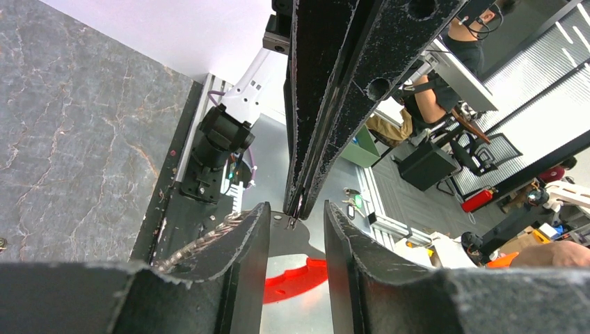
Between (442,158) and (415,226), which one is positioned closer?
(415,226)

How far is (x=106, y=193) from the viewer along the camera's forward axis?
0.442 m

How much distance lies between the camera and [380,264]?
0.243 ft

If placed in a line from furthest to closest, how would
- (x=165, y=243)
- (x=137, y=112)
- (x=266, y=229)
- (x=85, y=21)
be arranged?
(x=85, y=21) → (x=137, y=112) → (x=165, y=243) → (x=266, y=229)

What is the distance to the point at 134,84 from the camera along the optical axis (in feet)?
1.999

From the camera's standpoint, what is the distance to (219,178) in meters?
0.582

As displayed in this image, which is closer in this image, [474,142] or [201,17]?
[201,17]

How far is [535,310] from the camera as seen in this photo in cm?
3.0

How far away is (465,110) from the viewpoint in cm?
301.1

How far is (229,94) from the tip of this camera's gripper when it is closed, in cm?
37.3

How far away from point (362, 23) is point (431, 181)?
357.6 centimetres

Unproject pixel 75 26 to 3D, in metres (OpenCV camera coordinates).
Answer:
(-0.460, -0.291, 0.610)

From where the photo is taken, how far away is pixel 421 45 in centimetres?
9.8

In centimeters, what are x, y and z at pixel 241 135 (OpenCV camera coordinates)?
(-9.8, -5.4, 50.4)

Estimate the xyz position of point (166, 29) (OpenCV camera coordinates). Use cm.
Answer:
(-31.4, -32.6, 70.3)

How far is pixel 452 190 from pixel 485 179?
0.428 metres

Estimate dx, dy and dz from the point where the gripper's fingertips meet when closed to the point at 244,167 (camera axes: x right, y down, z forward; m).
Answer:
(-0.118, -0.019, 0.502)

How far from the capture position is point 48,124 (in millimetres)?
452

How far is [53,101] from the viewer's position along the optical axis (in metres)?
0.481

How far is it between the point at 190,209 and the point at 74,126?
22.3cm

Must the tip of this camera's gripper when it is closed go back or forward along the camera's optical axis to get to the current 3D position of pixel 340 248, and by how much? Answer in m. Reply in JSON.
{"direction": "back", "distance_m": 0.062}

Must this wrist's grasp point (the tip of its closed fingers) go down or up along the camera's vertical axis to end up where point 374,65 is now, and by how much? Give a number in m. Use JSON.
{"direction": "up", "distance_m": 0.055}

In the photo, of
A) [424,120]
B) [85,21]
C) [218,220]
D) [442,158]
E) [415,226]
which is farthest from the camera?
[442,158]

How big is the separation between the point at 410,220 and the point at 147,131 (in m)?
2.655

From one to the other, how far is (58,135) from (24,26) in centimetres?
25.7

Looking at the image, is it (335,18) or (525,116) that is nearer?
(335,18)

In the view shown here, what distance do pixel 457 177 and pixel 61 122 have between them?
14.956 ft
